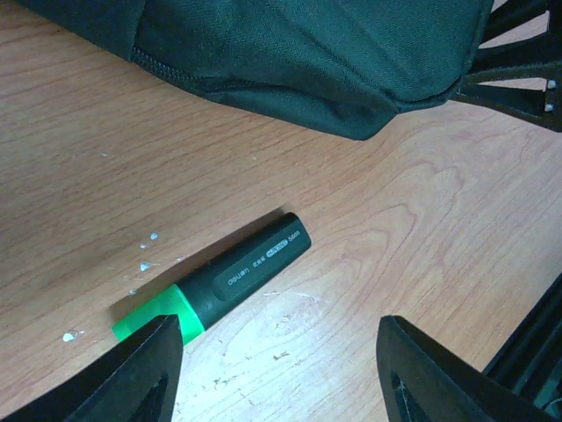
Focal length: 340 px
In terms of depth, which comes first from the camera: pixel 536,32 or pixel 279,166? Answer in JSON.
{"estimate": "pixel 279,166"}
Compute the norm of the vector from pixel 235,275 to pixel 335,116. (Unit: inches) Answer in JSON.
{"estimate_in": 4.0}
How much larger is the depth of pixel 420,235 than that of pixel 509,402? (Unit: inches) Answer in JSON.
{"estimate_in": 7.4}
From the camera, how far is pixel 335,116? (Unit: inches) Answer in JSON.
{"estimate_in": 7.4}
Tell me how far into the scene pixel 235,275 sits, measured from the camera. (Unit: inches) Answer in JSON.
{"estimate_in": 6.6}
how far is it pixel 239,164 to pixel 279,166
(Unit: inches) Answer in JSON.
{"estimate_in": 1.0}
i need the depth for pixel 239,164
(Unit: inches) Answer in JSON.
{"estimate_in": 7.4}
